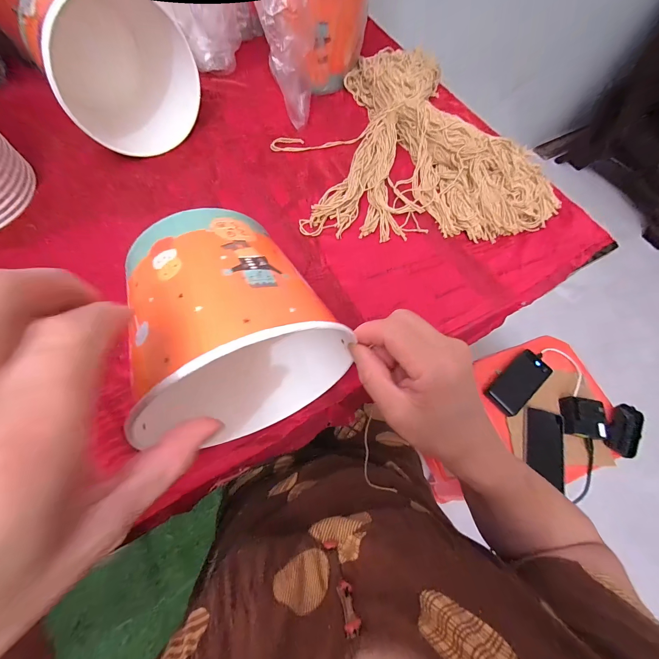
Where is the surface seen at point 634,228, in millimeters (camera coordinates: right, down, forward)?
(1564, -517, 1541)

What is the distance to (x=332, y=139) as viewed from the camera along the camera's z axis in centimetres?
46.1

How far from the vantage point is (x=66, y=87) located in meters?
0.332

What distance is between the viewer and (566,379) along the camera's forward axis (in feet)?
2.170

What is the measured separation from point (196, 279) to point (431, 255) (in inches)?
11.79

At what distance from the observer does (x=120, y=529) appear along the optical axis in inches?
4.42

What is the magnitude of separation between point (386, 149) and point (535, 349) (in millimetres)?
568

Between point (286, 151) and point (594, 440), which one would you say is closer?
point (286, 151)

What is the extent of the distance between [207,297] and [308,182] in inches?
12.37

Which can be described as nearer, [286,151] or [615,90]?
[286,151]

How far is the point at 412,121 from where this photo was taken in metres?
0.441

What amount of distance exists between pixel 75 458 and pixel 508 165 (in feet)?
1.730

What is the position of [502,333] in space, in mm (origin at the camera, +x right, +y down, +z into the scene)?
(835, 19, 1449)

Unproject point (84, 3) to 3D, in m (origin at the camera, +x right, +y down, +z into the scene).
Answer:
(-0.278, -0.370, 0.341)

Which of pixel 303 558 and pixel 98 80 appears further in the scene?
pixel 98 80

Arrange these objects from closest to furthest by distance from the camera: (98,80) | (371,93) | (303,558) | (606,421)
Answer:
(303,558) < (98,80) < (371,93) < (606,421)

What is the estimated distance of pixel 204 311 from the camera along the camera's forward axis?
17.1 centimetres

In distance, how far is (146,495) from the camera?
120 millimetres

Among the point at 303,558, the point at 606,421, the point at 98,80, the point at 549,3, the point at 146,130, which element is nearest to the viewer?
the point at 303,558

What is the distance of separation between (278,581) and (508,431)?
0.584m

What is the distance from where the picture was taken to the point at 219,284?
183mm

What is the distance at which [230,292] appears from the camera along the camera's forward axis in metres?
0.179

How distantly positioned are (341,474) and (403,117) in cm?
51.3
